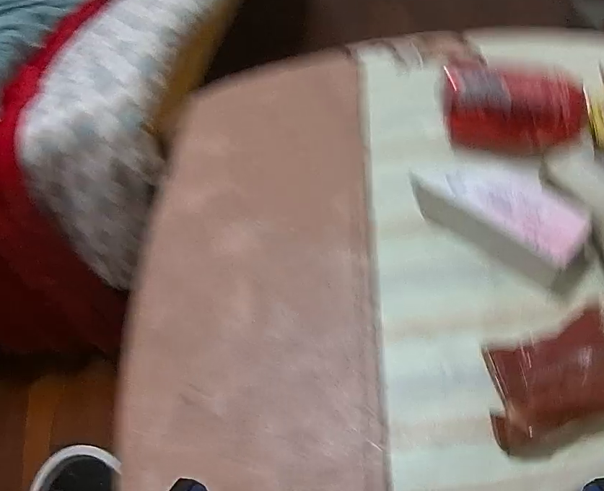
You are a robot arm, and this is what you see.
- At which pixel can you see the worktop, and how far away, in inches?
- (262, 294), 11.9 inches
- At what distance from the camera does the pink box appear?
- 9.5 inches
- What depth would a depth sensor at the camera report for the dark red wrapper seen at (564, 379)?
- 7.2 inches
